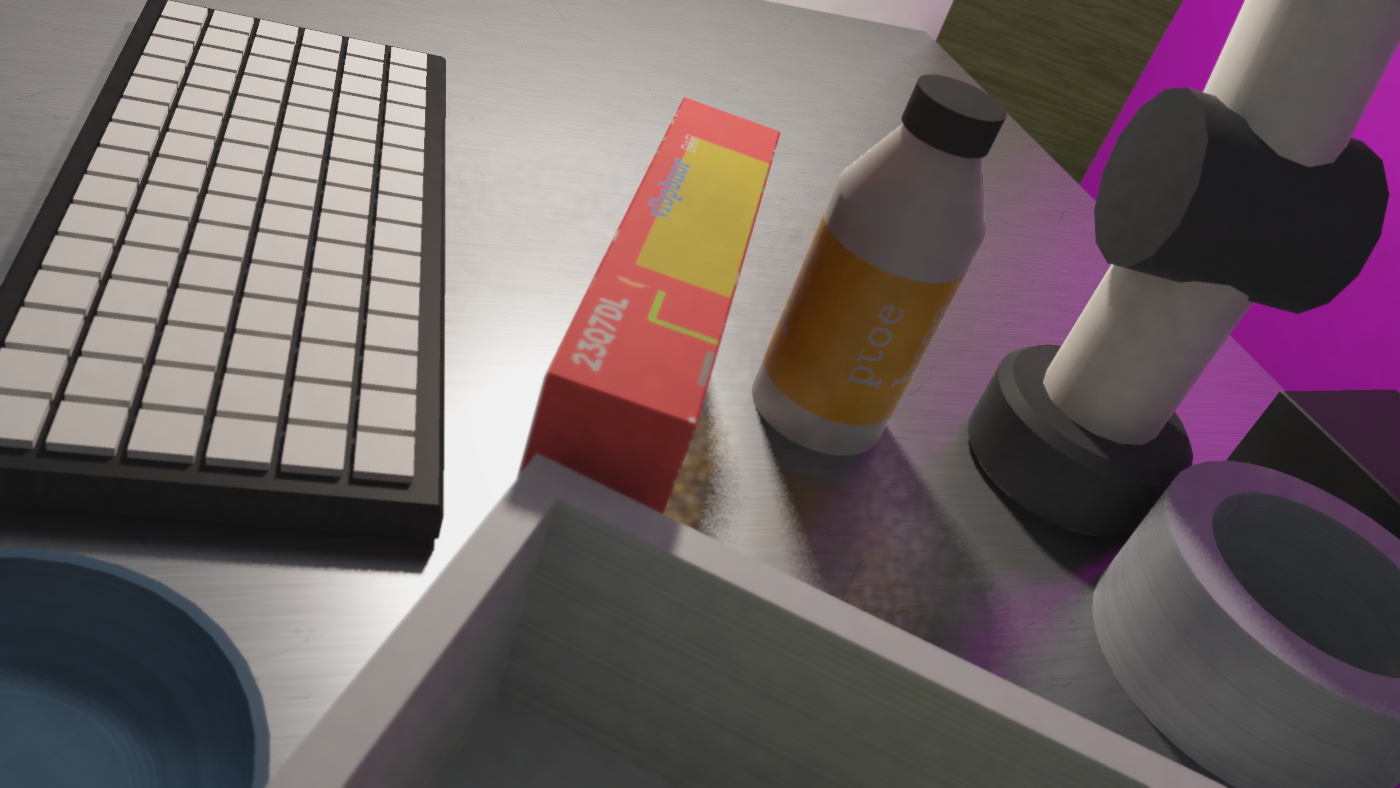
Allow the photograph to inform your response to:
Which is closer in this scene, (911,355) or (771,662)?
(771,662)

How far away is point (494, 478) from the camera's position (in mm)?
351

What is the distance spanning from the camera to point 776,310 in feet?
1.56

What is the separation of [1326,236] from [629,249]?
0.22 meters

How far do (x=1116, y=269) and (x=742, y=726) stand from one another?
22.3 cm

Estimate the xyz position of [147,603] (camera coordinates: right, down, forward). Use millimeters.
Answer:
(-127, 48, 260)

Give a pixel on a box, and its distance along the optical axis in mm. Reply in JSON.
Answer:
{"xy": [656, 311], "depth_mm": 280}

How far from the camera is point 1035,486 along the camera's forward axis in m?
0.41

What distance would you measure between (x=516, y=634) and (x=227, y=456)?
97 millimetres

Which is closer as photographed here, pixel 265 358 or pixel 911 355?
pixel 265 358

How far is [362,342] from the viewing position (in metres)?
0.36

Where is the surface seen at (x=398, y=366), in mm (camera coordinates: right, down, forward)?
(-94, -9, 352)

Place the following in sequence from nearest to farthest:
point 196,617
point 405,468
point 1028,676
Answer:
point 196,617 < point 405,468 < point 1028,676

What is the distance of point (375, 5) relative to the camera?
23.40 inches

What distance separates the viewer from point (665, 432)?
0.826 feet

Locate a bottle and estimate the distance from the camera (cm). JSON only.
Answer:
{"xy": [881, 272], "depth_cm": 36.5}

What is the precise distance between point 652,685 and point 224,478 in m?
0.13

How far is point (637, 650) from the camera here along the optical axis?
26.1 centimetres

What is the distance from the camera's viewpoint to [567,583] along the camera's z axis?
25.7 cm
